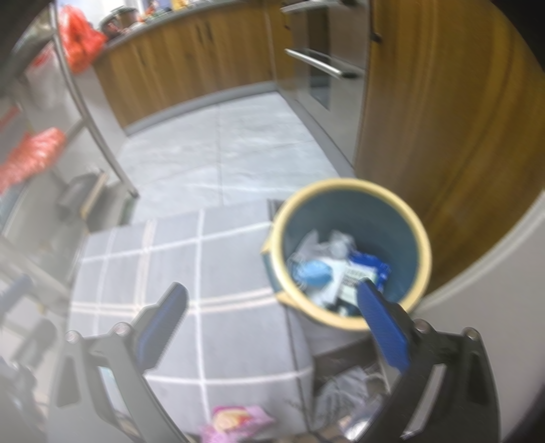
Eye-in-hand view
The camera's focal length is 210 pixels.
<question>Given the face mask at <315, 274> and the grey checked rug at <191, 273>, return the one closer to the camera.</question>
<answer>The grey checked rug</answer>
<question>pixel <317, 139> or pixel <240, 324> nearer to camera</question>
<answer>Pixel <240, 324></answer>
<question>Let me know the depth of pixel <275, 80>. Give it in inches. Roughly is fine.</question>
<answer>48 in</answer>
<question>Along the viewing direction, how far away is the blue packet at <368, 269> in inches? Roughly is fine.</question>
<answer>16 in</answer>
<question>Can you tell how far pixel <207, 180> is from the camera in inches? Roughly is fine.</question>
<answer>32 in</answer>
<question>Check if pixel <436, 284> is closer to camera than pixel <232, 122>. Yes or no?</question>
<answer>Yes</answer>
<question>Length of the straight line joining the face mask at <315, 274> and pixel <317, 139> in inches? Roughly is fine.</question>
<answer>27 in</answer>
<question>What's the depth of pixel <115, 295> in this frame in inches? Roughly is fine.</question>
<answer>12 in</answer>
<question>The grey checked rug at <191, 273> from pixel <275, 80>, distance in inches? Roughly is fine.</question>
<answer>56 in</answer>
